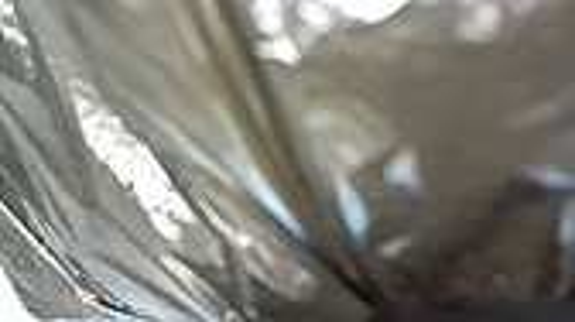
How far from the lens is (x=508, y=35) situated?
0.07m

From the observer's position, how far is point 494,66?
0.07 metres

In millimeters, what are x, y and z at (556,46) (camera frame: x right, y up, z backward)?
(57, 24, -65)

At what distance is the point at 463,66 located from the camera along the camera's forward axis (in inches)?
2.81

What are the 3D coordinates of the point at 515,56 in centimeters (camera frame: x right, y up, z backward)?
(4.9, 2.3, -6.7)

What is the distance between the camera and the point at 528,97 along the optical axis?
7.0cm

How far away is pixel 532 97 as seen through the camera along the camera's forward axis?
0.07m

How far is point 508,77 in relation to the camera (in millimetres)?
69

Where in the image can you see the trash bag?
(343, 145)

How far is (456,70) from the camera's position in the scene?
0.236 ft

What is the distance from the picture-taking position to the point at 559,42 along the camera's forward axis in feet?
0.21
